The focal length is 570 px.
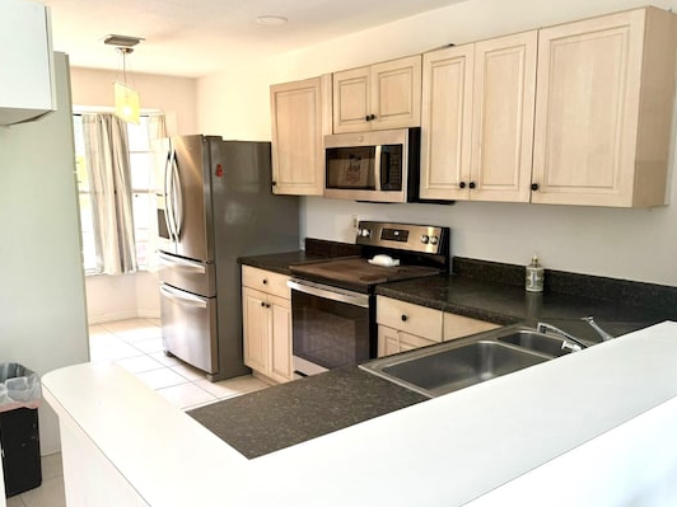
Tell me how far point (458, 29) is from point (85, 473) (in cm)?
296

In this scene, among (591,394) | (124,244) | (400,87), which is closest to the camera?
(591,394)

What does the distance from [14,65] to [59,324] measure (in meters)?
1.57

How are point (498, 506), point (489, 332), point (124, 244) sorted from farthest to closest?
point (124, 244), point (489, 332), point (498, 506)

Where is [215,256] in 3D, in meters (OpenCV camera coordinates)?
(-0.86, 0.02, 3.99)

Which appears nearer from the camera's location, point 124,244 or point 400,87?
point 400,87

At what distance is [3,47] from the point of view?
1835 mm

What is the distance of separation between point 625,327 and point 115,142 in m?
4.68

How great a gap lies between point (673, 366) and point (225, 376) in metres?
3.40

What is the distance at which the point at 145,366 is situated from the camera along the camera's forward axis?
4444 mm

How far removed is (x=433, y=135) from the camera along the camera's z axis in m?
2.99

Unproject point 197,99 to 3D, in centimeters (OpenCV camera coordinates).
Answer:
(-139, -151, 566)

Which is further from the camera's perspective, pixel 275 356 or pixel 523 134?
pixel 275 356

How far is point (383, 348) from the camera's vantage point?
9.79 ft

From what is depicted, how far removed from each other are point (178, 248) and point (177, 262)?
0.40 ft

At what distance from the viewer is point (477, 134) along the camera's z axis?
2.77 metres

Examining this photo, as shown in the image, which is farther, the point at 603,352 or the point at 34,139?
the point at 34,139

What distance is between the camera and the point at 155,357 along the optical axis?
4.67 meters

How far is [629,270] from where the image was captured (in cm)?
260

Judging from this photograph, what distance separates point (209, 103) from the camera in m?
5.48

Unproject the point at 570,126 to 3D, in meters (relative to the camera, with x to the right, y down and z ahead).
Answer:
(0.96, -0.53, 2.40)

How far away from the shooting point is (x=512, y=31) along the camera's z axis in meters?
2.95

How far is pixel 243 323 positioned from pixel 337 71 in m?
1.87
